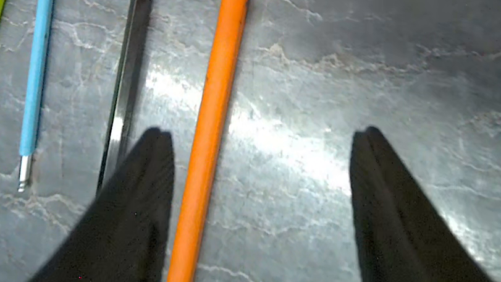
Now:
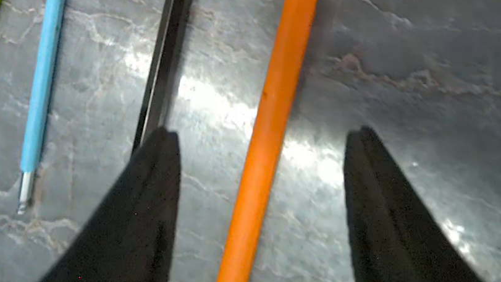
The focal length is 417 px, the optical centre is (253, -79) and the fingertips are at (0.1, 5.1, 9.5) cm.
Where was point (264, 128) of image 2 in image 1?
[210, 108]
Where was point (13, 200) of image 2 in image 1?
[14, 181]
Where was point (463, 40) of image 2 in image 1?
[360, 28]
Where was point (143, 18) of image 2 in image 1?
[114, 24]
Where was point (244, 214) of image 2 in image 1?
[195, 178]
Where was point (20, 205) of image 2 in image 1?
[20, 184]
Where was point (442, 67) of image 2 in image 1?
[346, 51]
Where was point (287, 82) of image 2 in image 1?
[226, 70]
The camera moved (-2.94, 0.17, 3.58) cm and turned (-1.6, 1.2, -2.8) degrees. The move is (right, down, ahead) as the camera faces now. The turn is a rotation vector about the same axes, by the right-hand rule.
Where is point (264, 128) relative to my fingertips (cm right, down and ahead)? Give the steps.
Match in image 1: (210, 108)
Lens distortion: small
Corrected for the turn = (210, 108) rotated by (1.6, -1.2, 2.8) degrees = (193, 92)
Disparity in x = 193 - 264 = -71 px
Pixels from centre = 193 - 253 = -60 px
Depth = (focal length * move right - pixels from centre * move ahead) / disparity = (417 * (-2.94) - (-60) * 3.58) / (-71) = (-1225.98 - (-214.8)) / (-71) = -1011.18 / (-71) = 14.2 cm
Right of the camera ≈ 0.4 cm
Down from the camera ≈ 6.6 cm
Offset = (right, down, depth) - fingertips = (0.4, 6.6, 14.2) - (0.1, 5.1, 9.5) = (0.3, 1.5, 4.7) cm
Between the fingers? no
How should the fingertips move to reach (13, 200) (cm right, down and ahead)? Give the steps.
Match in image 1: (14, 181)
Lens distortion: small
Corrected for the turn = (14, 181) rotated by (1.6, -1.2, 2.8) degrees = (-6, 156)
Disparity in y = 156 - 200 = -44 px
Pixels from centre = 156 - (-79) = 235 px
Depth = (focal length * move down - pixels from centre * move ahead) / disparity = (417 * 0.17 - 235 * 3.58) / (-44) = (70.89 - 841.3) / (-44) = -770.41 / (-44) = 17.5 cm
Right of the camera ≈ -10.1 cm
Down from the camera ≈ 10.9 cm
Offset = (right, down, depth) - fingertips = (-10.1, 10.9, 17.5) - (0.1, 5.1, 9.5) = (-10.2, 5.8, 8.0) cm
Between the fingers? no
